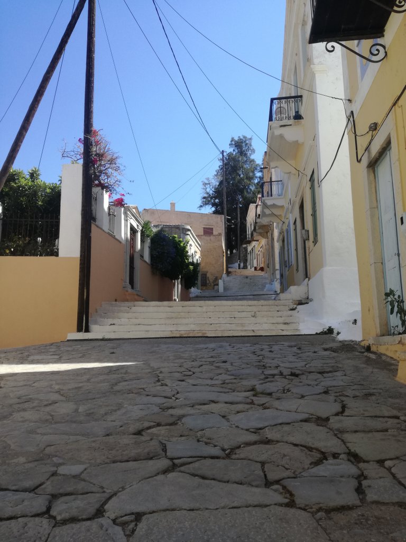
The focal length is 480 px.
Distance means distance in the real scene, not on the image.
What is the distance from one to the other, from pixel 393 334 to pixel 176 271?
14890 millimetres

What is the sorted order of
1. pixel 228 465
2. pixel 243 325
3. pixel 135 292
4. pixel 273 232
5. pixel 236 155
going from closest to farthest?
pixel 228 465 → pixel 243 325 → pixel 135 292 → pixel 273 232 → pixel 236 155

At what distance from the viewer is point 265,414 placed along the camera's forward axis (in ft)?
10.8

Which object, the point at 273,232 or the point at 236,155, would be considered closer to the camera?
the point at 273,232

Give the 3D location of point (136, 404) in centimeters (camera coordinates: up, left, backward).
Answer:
(-103, 51, -369)

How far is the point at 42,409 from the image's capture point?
360 cm

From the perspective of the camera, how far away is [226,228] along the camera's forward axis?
4375cm

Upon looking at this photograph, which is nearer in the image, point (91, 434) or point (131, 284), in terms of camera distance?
point (91, 434)

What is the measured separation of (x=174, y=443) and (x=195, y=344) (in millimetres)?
5407

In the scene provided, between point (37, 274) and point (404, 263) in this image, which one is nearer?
point (404, 263)

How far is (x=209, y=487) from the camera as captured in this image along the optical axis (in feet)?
6.67

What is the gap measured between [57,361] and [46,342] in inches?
154

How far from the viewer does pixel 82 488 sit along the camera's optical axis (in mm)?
2055

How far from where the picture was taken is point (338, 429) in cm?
290

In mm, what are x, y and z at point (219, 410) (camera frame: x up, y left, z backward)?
(-1008, -117, -3467)

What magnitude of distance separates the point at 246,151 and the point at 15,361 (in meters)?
44.2

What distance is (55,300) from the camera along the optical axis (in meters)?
10.7

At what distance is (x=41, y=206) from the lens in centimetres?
1248

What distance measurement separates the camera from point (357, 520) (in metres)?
1.72

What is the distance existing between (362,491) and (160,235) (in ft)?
58.8

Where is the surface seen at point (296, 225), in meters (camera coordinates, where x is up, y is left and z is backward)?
(1.37, -2.82, -14.48)

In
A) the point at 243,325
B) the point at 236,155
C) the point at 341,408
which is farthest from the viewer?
the point at 236,155

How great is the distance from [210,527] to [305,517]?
35 centimetres
